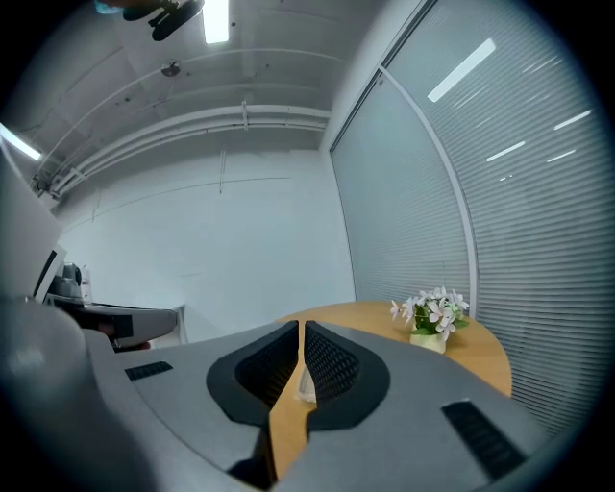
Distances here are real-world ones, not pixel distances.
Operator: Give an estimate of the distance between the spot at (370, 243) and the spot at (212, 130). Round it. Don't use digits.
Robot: Eighty-one inches.
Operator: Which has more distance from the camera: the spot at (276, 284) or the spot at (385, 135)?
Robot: The spot at (276, 284).
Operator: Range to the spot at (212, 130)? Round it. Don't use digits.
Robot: Forty-eight inches.
